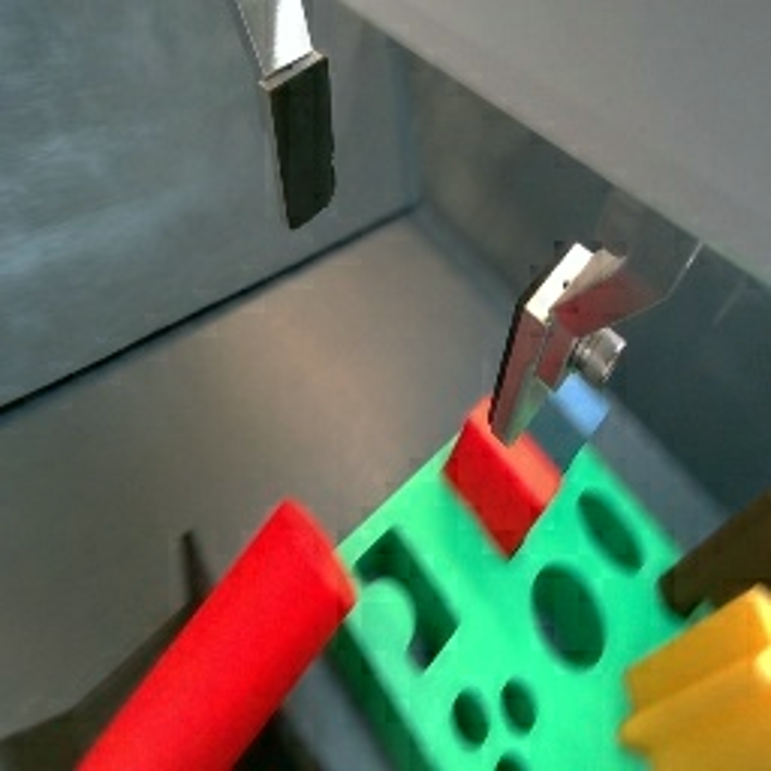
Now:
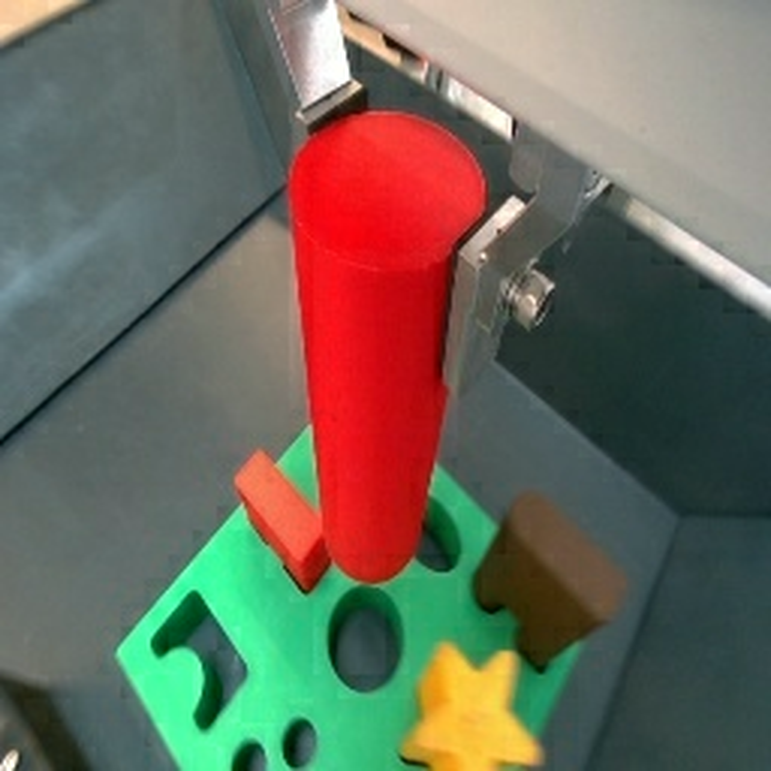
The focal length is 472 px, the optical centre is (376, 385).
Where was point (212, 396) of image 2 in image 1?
[361, 363]
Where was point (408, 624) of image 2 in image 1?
[607, 610]
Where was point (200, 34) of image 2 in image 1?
[374, 45]
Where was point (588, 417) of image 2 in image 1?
[714, 476]
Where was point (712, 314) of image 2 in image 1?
out of view
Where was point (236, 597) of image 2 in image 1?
[438, 544]
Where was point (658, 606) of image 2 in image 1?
out of view
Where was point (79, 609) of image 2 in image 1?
[232, 532]
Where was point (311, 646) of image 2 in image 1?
[518, 609]
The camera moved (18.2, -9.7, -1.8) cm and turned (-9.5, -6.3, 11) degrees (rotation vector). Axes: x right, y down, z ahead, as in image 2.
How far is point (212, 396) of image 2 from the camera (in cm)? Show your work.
In image 1: (361, 363)
Lens distortion: small
Corrected for the turn = (361, 363) rotated by (9.5, 6.3, -11) degrees = (401, 282)
Parallax in x = 401 - 212 = 189 px
Pixels from centre = 401 - 376 = 25 px
Depth = (focal length * move right - pixels from centre * move ahead) / parallax = (472 * 18.2 - 25 * (-1.8)) / 189 = (8590.4 - (-45)) / 189 = 8635.4 / 189 = 45.7 cm
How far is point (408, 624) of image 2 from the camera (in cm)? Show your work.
In image 1: (607, 610)
Lens distortion: small, but non-square pixels can throw off triangulation
Depth ~ 32.3 cm
